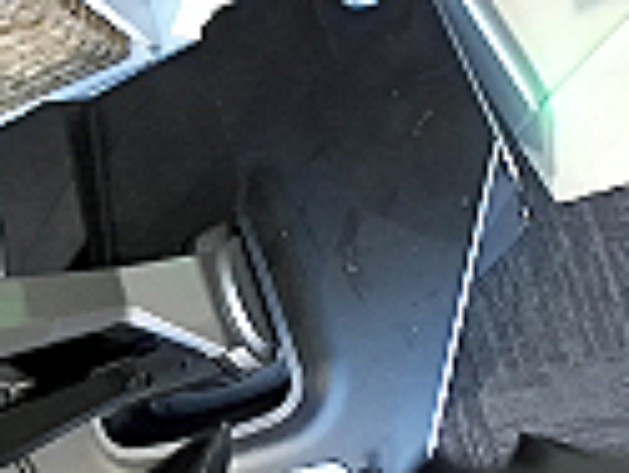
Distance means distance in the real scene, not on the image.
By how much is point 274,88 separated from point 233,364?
269 millimetres

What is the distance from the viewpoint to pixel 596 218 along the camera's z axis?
61.5cm

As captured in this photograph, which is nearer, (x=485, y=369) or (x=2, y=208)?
(x=2, y=208)

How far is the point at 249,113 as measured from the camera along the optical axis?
442mm

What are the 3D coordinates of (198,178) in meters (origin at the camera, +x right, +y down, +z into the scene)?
(-0.127, -0.063, 0.476)

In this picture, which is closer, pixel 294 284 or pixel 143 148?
pixel 294 284

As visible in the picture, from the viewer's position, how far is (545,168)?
1.758 feet

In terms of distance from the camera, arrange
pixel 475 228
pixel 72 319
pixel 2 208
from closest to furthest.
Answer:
1. pixel 72 319
2. pixel 475 228
3. pixel 2 208

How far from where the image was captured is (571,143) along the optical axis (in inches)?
17.57

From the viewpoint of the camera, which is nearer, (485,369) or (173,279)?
(173,279)

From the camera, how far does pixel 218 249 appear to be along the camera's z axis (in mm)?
345

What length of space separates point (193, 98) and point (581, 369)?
619mm

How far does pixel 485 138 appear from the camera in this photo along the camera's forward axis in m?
0.38

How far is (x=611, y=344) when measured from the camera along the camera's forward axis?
0.60 meters

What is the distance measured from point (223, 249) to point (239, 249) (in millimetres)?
24

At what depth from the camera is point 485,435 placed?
0.63 m

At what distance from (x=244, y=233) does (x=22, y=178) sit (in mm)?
317

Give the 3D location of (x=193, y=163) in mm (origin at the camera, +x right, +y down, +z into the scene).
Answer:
(-135, -81, 483)

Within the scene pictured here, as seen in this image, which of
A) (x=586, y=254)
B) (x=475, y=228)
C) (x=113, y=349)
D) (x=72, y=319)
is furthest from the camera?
(x=586, y=254)

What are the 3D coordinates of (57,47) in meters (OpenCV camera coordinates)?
(-0.363, -0.267, 0.604)

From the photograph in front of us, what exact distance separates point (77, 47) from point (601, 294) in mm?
809

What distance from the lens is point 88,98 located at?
542mm

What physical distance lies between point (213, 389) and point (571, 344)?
0.49 metres
